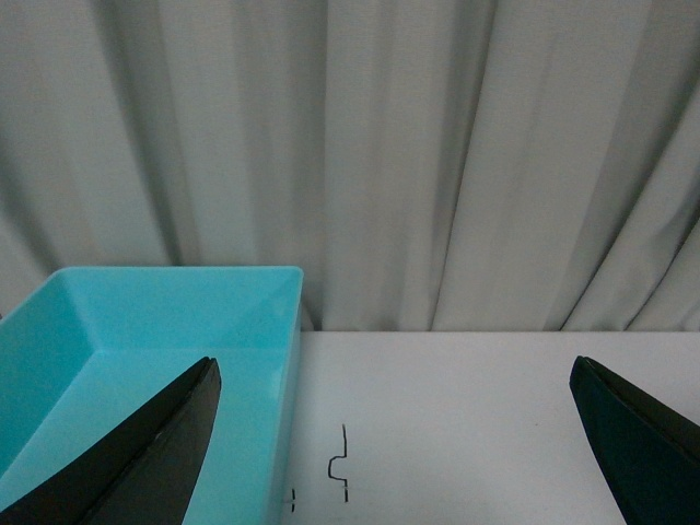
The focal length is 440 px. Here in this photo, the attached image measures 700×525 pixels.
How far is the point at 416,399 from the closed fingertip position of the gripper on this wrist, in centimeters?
34.7

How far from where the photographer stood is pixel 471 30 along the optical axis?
13.18 inches

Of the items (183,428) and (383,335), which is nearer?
(183,428)

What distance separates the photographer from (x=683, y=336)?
1.674 ft

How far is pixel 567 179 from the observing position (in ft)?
1.28

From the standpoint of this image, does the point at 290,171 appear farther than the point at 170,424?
Yes

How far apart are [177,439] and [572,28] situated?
0.37 meters

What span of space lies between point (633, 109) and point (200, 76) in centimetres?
36.3

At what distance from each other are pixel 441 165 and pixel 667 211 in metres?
0.23

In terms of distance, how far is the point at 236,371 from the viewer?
45.0cm

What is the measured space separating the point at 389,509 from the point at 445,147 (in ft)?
0.99

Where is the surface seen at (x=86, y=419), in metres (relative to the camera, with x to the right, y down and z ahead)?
(-0.243, 0.139, 0.400)

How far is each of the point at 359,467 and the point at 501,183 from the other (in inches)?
10.85

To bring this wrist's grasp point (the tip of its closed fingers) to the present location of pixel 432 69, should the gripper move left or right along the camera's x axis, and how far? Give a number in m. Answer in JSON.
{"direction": "right", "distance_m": 0.055}

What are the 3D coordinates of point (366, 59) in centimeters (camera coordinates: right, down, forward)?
(1.3, -16.0, 33.1)

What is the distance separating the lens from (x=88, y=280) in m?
0.43

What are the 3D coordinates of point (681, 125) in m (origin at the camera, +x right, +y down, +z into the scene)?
(0.283, -0.122, 0.369)

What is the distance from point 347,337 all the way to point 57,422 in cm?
29.2

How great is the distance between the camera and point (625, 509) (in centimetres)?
8.5

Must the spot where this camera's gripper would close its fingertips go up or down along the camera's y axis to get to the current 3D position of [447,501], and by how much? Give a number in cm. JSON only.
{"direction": "down", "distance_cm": 16.2}

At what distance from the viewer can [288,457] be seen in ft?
1.21

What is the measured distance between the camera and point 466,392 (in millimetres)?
436

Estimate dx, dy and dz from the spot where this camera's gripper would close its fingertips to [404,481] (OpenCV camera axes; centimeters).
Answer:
(3.6, 15.2, 25.3)

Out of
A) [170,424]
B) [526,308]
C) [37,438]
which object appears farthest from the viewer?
[526,308]

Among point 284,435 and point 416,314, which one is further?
point 416,314

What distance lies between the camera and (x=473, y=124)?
368mm

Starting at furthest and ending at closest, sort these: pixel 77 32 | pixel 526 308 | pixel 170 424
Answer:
pixel 526 308 → pixel 77 32 → pixel 170 424
